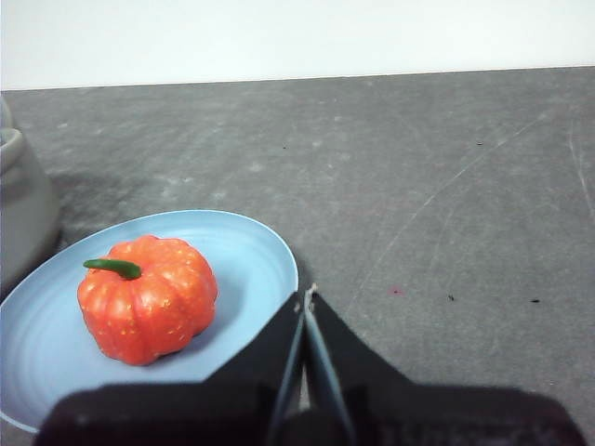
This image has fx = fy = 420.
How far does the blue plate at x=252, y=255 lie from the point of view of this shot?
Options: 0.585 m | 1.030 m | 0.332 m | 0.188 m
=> 0.332 m
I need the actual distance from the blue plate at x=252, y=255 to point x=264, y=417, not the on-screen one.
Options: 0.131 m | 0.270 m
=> 0.270 m
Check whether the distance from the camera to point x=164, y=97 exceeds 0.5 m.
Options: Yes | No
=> Yes
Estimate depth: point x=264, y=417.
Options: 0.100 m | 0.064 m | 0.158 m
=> 0.064 m
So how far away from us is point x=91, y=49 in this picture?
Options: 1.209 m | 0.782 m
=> 0.782 m
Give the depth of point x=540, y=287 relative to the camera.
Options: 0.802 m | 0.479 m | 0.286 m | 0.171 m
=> 0.286 m
